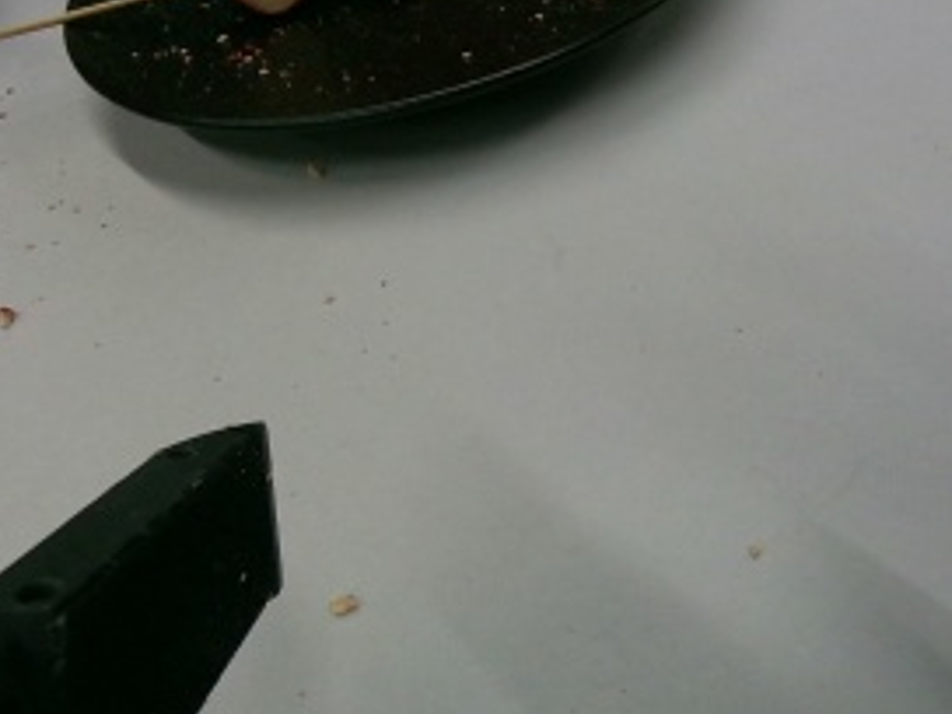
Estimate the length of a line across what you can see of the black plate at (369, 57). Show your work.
True size: about 14.8 cm
Edge pixels: (85, 80), (645, 13)
Size in pixels = sqrt((645 - 85)^2 + (80 - 13)^2) = 564 px
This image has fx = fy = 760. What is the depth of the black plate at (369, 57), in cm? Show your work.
Distance = focal length * true size / size in pixels = 760 * 14.8 / 564 = 19.9 cm
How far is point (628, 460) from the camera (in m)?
0.136
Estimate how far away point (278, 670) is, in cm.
12.2
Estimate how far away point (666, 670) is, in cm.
11.4
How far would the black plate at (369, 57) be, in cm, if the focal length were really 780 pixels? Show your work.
Distance = focal length * true size / size in pixels = 780 * 14.8 / 564 = 20.5 cm
